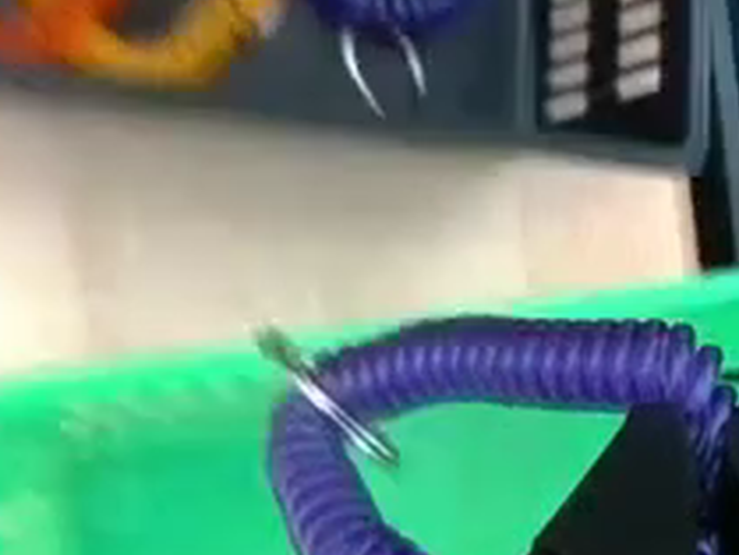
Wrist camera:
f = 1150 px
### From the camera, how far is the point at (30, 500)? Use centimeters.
20.6 cm.

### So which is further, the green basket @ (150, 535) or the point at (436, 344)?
The green basket @ (150, 535).

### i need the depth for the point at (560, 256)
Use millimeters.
263 mm.

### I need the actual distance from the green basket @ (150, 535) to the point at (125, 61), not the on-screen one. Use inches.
3.5 in.

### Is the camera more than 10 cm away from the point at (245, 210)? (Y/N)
Y.

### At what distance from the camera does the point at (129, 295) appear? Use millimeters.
235 mm.

